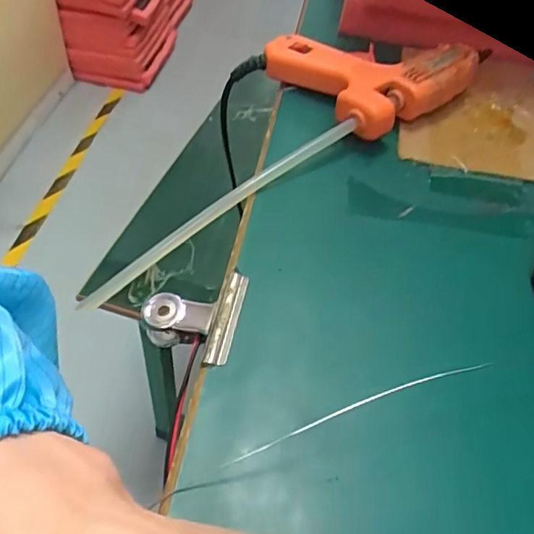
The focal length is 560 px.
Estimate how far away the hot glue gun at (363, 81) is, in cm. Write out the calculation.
Edge pixels: (266, 44), (489, 55)
Real size ≈ 15.3 cm
Size in the image = √((489 − 266)² + (55 − 44)²) = 223 px
Distance from the camera = focal length × real size ÷ size in the image = 560 × 15.3 ÷ 223 = 38.4 cm
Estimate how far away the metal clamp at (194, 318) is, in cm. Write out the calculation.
Edge pixels: (140, 318), (239, 318)
Real size ≈ 4.6 cm
Size in the image = 239 − 140 = 99 px
Distance from the camera = focal length × real size ÷ size in the image = 560 × 4.6 ÷ 99 = 26.0 cm
